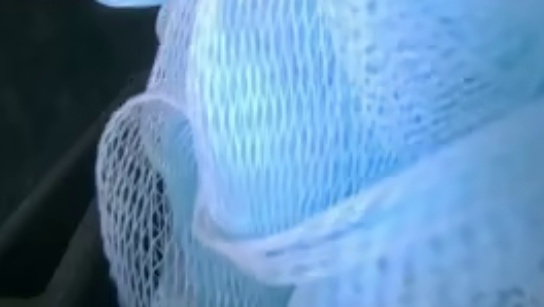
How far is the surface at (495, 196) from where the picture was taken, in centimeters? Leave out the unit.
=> 6.3
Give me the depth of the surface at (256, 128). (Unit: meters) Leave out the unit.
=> 0.073
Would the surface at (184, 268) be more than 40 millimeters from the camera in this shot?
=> Yes.
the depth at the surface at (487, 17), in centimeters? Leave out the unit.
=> 6.3
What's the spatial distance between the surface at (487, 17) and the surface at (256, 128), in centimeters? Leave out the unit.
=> 2.7
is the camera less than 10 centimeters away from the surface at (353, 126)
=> Yes.
